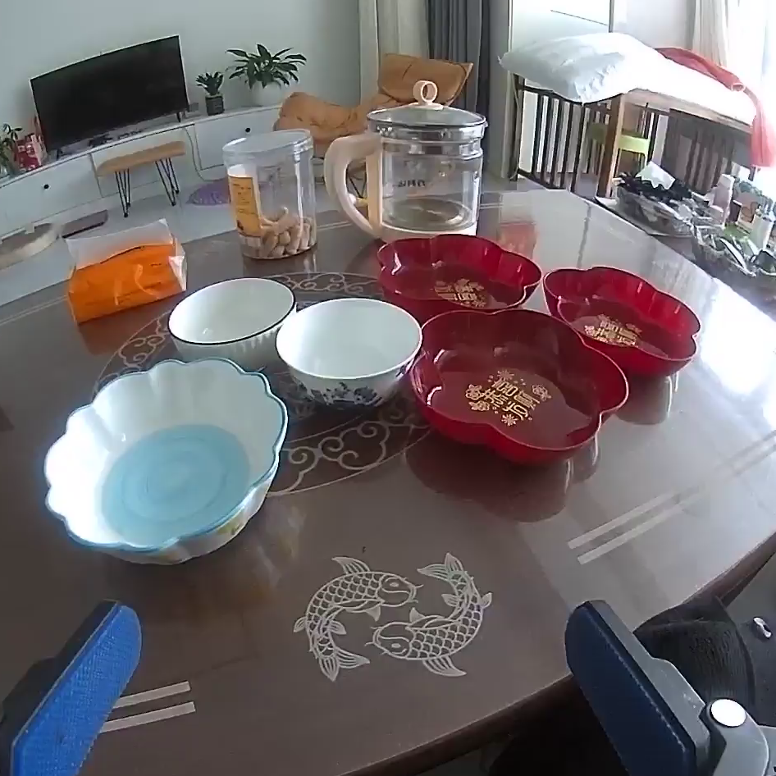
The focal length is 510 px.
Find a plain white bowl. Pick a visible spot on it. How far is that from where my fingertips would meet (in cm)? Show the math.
Where the fingertips would meet: at (350, 590), depth: about 13.1 cm
Plain white bowl: at (349, 352), depth: about 42.3 cm
Forward = object depth - fingertip depth = 42.3 - 13.1 = 29.2 cm
Right of the fingertips: about -0.1 cm
Down from the fingertips: about -12.5 cm
Straight-line distance = sqrt(forward^2 + right^2 + down^2) = sqrt(29.2^2 + (-0.1)^2 + (-12.5)^2) = 31.8 cm
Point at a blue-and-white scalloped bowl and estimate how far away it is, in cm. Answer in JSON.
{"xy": [158, 470], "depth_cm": 36.3}
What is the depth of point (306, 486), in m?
0.36
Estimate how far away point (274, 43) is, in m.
2.14
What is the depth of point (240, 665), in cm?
27.2
